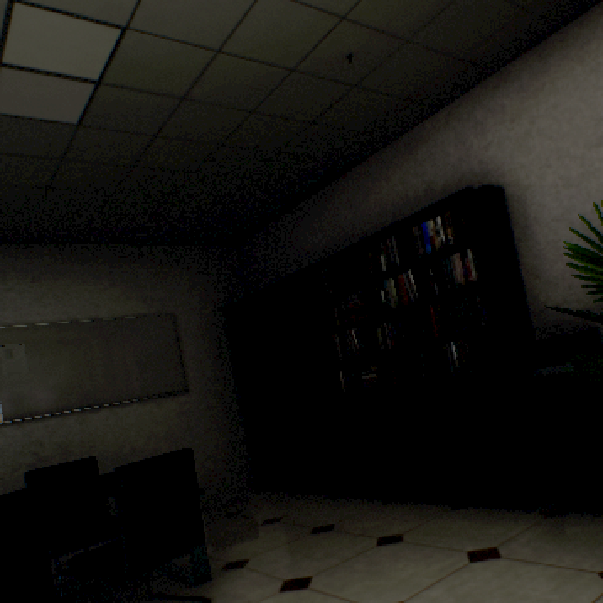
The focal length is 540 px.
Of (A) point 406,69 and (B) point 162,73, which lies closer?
(B) point 162,73

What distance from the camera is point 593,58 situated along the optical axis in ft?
10.9

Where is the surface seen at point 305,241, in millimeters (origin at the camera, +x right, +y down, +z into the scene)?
(70, -600, 5846)

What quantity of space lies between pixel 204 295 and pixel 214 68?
11.7ft

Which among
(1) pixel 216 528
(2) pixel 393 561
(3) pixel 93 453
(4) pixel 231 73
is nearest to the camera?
(2) pixel 393 561

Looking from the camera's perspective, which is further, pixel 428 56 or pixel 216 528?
pixel 216 528

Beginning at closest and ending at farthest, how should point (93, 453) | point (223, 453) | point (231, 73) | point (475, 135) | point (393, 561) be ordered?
1. point (393, 561)
2. point (231, 73)
3. point (475, 135)
4. point (93, 453)
5. point (223, 453)

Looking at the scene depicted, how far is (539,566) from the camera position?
2439mm

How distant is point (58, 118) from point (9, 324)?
2579 millimetres

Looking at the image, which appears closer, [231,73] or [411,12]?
[411,12]

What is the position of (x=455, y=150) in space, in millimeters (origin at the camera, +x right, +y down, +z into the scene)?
(1201, -1133, 4206)

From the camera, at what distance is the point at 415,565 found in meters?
2.81

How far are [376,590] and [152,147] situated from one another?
3.33 m

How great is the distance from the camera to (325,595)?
8.74 ft

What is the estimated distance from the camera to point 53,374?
5.44 metres

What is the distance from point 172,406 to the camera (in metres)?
6.03

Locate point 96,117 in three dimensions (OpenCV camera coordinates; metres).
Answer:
(-1.26, -1.13, 3.64)

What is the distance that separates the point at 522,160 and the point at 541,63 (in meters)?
0.61

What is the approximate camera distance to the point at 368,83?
3.77 meters

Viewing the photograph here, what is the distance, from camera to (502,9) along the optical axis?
3.22 metres

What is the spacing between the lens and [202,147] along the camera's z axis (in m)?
4.27

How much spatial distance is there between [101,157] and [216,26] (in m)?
1.59

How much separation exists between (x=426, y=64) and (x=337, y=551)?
10.6 ft
